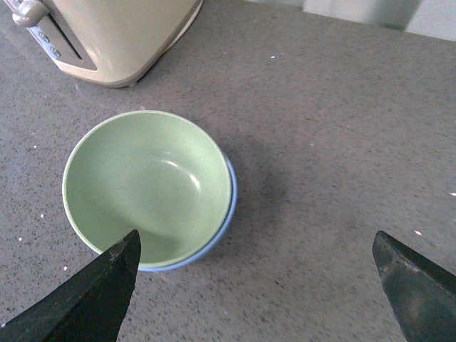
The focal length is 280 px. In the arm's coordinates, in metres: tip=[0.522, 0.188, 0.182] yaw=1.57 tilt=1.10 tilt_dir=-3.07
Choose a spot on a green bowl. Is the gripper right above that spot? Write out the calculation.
Green bowl: pixel (147, 172)
Going straight down, the gripper lands at: (263, 309)
Gap right in the picture ≈ -0.110 m
Gap up in the picture ≈ 0.121 m
Picture right, in the arm's axes = (cos(yaw), sin(yaw)) = (cos(1.57), sin(1.57)) = (0.001, 1.000)
Picture up, in the arm's axes = (-sin(yaw), cos(yaw)) = (-1.000, 0.001)
Move = gap right * picture right + gap up * picture up = -0.110 * (0.001, 1.000) + 0.121 * (-1.000, 0.001) = (-0.121, -0.110) m
New position = tip + move = (0.522, 0.188) + (-0.121, -0.110) = (0.401, 0.078) m
Distance to move = sqrt((-0.121)^2 + (-0.110)^2) = 0.164 m
Lined up (within 0.02 m)? 0.164 >= 0.02, so no
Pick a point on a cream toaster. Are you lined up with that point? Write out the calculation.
Cream toaster: pixel (103, 42)
Going straight down, the gripper lands at: (263, 309)
Gap right in the picture ≈ -0.167 m
Gap up in the picture ≈ 0.268 m
Picture right, in the arm's axes = (cos(yaw), sin(yaw)) = (cos(1.57), sin(1.57)) = (0.001, 1.000)
Picture up, in the arm's axes = (-sin(yaw), cos(yaw)) = (-1.000, 0.001)
Move = gap right * picture right + gap up * picture up = -0.167 * (0.001, 1.000) + 0.268 * (-1.000, 0.001) = (-0.268, -0.167) m
New position = tip + move = (0.522, 0.188) + (-0.268, -0.167) = (0.254, 0.021) m
Distance to move = sqrt((-0.268)^2 + (-0.167)^2) = 0.316 m
Lined up (within 0.02 m)? 0.316 >= 0.02, so no
